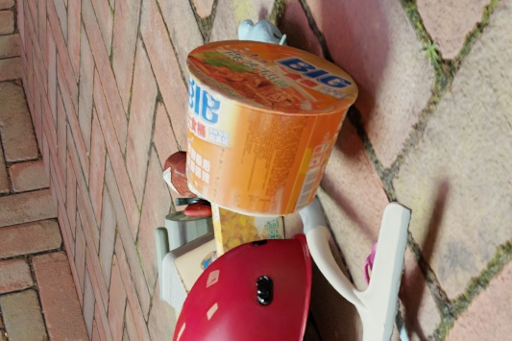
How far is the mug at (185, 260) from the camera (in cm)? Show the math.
Edge pixels: (172, 211), (179, 311)
Real span ≈ 14.1 cm
Span in the image = √((179 - 172)² + (311 - 211)²) = 100 px
Focal length ≈ 880 px
Depth = focal length × real span / span in the image = 880 × 14.1 / 100 = 124.1 cm
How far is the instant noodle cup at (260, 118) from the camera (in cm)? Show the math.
Edge pixels: (270, 42), (270, 216)
Real span ≈ 15.5 cm
Span in the image = 216 - 42 = 174 px
Depth = focal length × real span / span in the image = 880 × 15.5 / 174 = 78.4 cm
